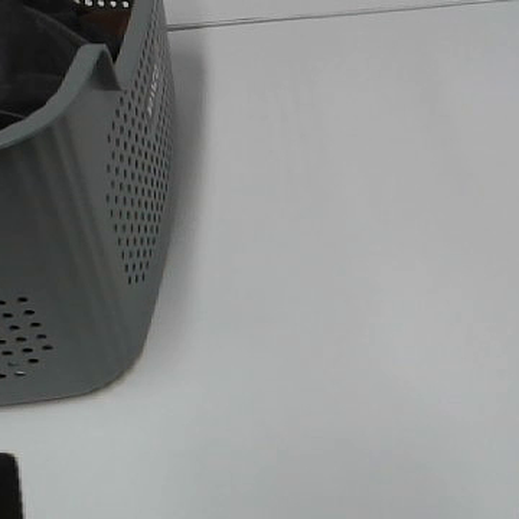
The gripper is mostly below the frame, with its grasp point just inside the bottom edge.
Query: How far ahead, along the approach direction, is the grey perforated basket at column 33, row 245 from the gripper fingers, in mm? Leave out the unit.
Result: 215
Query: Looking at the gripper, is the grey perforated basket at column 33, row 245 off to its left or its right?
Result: left
